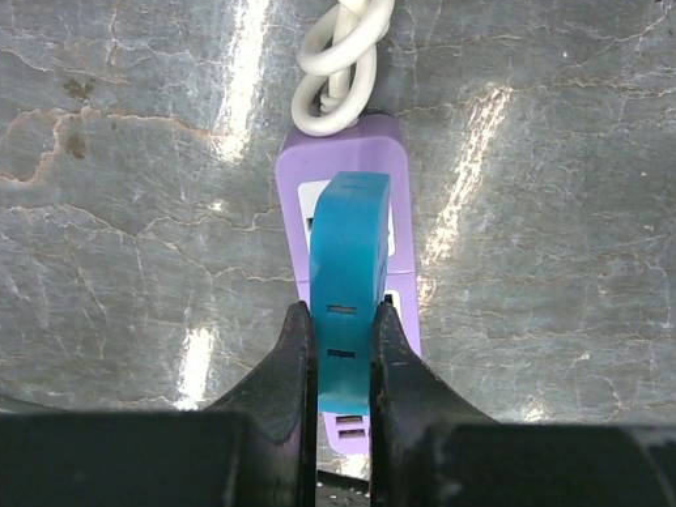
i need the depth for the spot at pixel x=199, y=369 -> approx. 27.5 centimetres
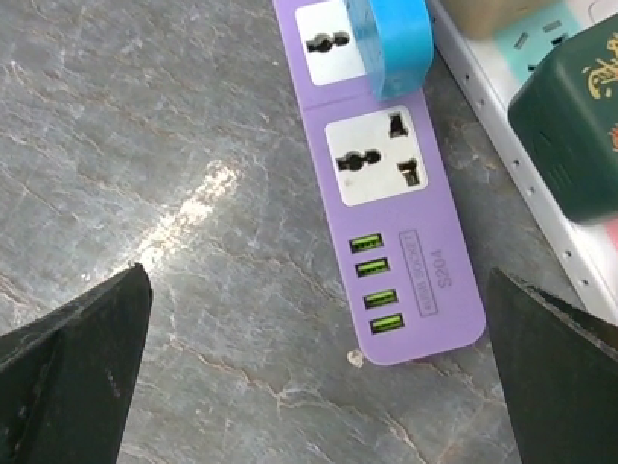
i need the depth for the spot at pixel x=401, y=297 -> approx. 22.4 centimetres
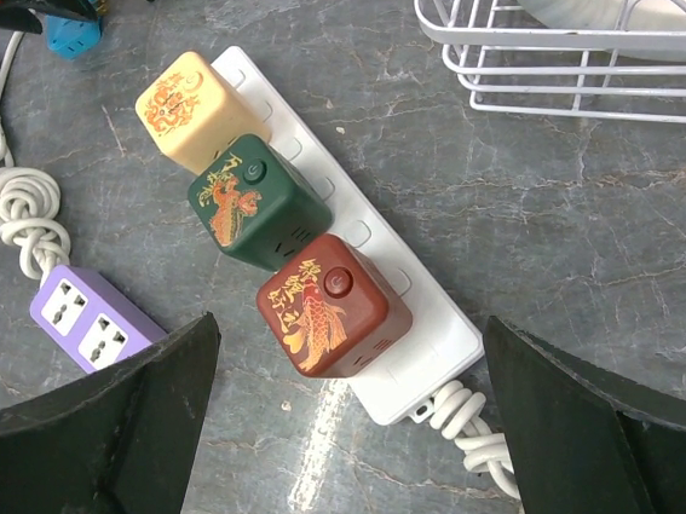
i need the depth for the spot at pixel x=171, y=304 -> approx. 37.4 centimetres
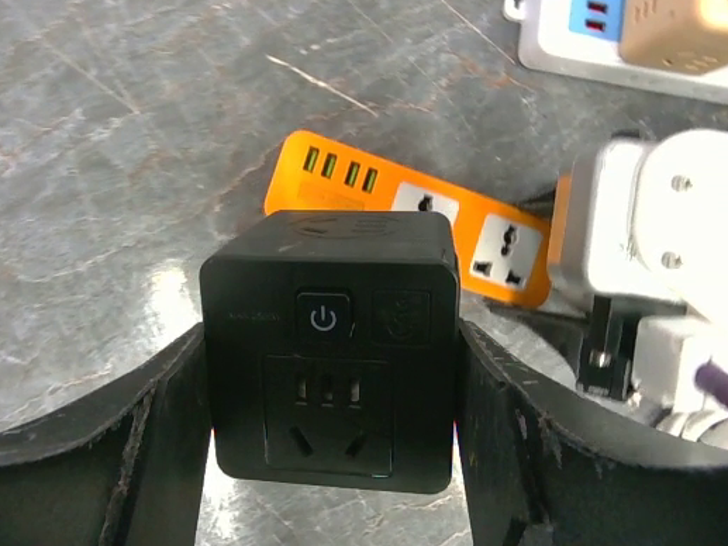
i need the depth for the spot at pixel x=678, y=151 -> approx. 19.0 centimetres
